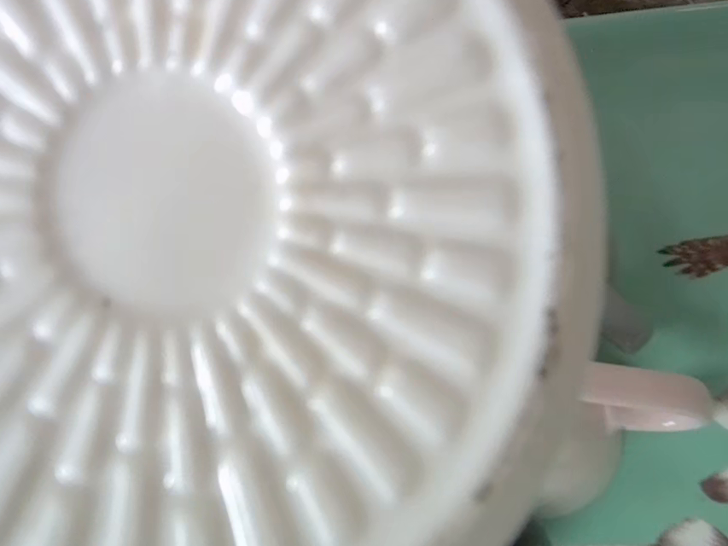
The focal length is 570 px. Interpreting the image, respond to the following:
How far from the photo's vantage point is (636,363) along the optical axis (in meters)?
0.31

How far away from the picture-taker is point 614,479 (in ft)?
0.98

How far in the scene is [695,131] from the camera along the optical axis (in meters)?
0.33

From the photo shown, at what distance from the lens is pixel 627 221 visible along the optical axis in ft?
1.09

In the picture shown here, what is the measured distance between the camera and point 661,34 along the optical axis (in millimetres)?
351

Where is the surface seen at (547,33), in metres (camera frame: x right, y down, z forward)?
(0.018, -0.023, 0.067)

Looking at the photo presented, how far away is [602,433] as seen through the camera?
0.908ft

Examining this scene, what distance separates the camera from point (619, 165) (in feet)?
1.13

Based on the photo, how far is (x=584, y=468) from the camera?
0.28 meters

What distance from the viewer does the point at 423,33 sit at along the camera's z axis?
65 millimetres
